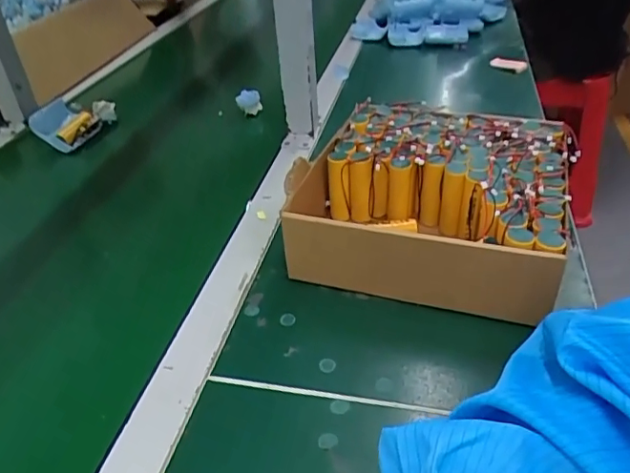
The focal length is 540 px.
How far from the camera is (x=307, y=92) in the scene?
0.68m

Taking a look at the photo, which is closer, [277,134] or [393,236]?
[393,236]

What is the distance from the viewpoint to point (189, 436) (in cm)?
38.2

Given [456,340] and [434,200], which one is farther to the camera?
[434,200]

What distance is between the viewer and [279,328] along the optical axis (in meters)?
0.45

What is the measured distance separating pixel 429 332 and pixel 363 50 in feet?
2.94

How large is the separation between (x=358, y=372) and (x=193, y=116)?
101.7cm

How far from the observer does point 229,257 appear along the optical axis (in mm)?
529

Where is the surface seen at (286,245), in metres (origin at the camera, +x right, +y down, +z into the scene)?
(-0.025, 0.008, 0.471)

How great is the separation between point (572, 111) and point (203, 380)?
1.74 m

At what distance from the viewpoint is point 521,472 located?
242mm

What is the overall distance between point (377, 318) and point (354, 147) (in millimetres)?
179

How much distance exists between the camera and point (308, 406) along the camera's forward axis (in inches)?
15.46

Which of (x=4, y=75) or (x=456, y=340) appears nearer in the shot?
(x=456, y=340)

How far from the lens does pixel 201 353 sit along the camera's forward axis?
435mm

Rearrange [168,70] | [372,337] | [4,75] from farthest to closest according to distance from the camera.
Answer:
[168,70] → [4,75] → [372,337]

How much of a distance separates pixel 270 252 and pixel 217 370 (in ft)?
0.44

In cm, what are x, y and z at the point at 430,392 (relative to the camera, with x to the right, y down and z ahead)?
(8.4, 11.4, 39.3)

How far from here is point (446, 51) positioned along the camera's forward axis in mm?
986

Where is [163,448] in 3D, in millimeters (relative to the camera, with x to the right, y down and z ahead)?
(-103, 144, 365)

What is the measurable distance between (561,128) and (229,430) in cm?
43.6

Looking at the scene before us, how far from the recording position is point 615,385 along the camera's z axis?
0.903 feet

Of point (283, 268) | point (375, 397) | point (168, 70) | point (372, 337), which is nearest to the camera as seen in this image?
point (375, 397)
